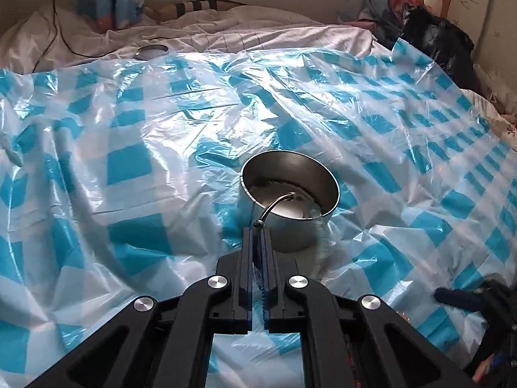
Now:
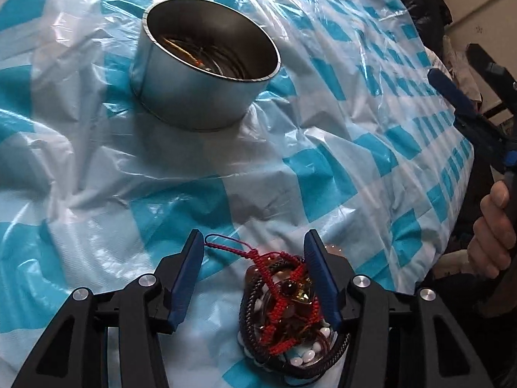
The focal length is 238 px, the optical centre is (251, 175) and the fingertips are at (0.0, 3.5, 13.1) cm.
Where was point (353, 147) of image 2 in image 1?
[409, 231]
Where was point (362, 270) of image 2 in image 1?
[424, 324]
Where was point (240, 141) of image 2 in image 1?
[320, 253]
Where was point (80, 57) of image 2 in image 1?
[196, 208]
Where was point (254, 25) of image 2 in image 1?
[314, 165]
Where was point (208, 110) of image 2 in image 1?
[296, 239]
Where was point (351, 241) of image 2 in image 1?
[413, 305]
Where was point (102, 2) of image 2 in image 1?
[195, 157]
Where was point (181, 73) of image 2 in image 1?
[275, 221]
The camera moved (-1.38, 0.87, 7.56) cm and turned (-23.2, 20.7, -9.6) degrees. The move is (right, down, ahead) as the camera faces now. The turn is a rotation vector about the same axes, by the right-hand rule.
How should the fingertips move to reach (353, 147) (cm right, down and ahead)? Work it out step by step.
In image 1: (409, 231)
Lens distortion: too large to triangulate
Depth by eye ≈ 21.9 cm
Right of the camera ≈ 10.1 cm
Down from the camera ≈ -2.8 cm
Offset = (right, down, depth) − fingertips = (10.1, -2.8, 21.9) − (0.0, 3.5, 13.1) = (10.1, -6.3, 8.8) cm
Would closing now pinch that exact spot? no
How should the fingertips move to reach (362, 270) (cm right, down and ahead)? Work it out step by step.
In image 1: (424, 324)
Lens distortion: too large to triangulate
Depth by eye ≈ 16.7 cm
Right of the camera ≈ 9.0 cm
Down from the camera ≈ 7.7 cm
Offset = (right, down, depth) − fingertips = (9.0, 7.7, 16.7) − (0.0, 3.5, 13.1) = (9.0, 4.2, 3.6) cm
Would closing now pinch that exact spot? no
